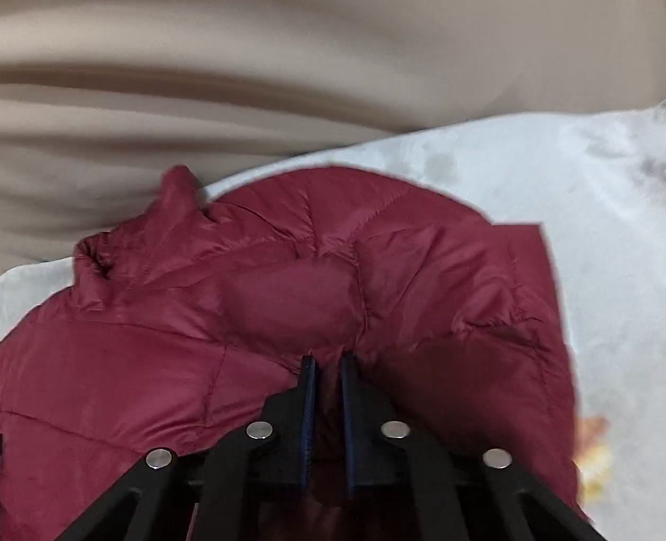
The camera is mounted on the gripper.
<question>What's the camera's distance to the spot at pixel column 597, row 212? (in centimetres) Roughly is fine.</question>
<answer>15</answer>
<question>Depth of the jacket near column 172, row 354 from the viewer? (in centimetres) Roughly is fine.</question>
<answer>15</answer>
